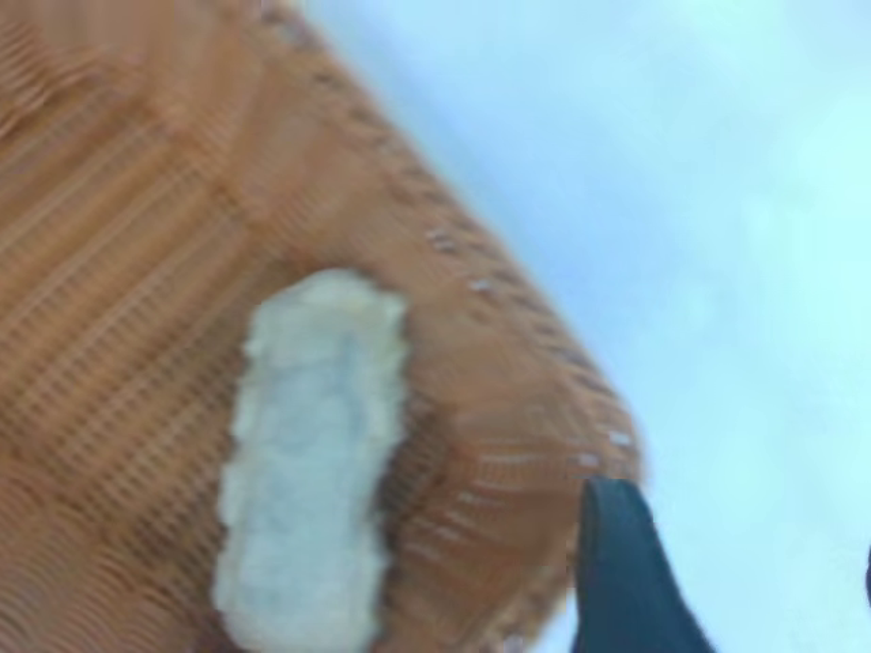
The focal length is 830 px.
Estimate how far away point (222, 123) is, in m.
0.324
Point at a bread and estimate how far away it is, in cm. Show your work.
Pixel: (315, 450)
Endpoints: (233, 453), (383, 472)
Size in pixels = sqrt((383 - 233)^2 + (472 - 453)^2) = 151 px
Actual size: about 5.7 cm
Depth = focal length * actual size / size in pixels = 830 * 5.7 / 151 = 31.3 cm
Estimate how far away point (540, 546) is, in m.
0.299
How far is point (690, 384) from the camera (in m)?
0.422
